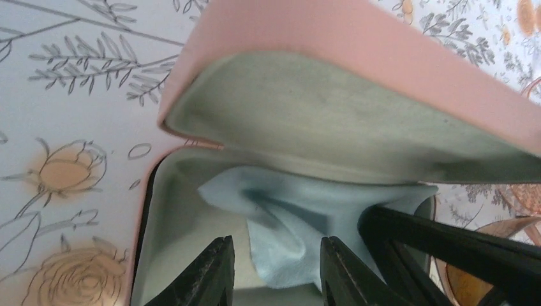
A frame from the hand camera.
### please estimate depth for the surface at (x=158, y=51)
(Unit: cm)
10.4 cm

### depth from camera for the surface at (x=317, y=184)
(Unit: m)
0.121 m

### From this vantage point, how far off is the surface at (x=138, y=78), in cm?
10.1 cm

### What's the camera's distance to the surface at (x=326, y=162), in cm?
11.8 cm

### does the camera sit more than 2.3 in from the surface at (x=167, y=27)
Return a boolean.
true

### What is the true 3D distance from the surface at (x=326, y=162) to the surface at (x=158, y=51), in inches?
3.1 in

